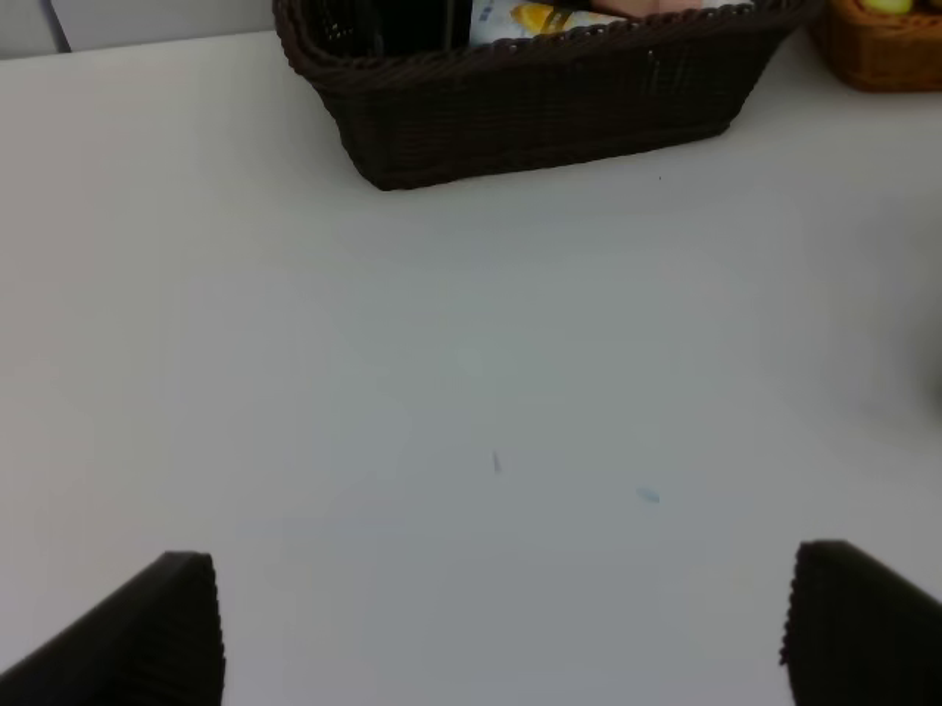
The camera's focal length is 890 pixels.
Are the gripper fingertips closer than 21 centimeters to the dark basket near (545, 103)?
No

